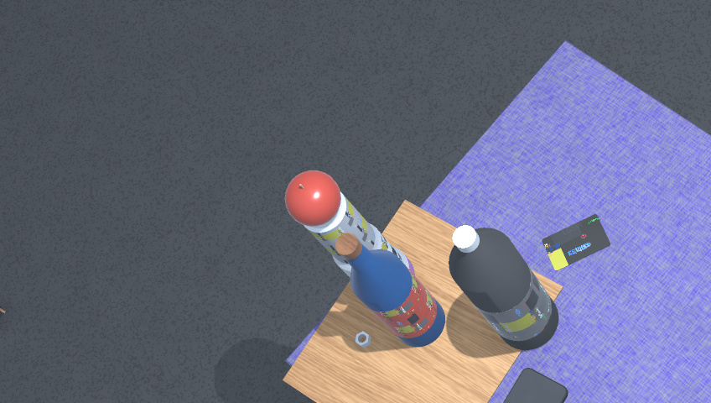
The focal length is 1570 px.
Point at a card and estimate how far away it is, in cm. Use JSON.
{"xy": [576, 242], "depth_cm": 221.3}
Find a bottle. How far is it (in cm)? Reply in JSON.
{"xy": [392, 292], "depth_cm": 206.6}
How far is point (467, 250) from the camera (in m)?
1.93
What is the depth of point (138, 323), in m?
3.22
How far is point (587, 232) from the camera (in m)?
2.21
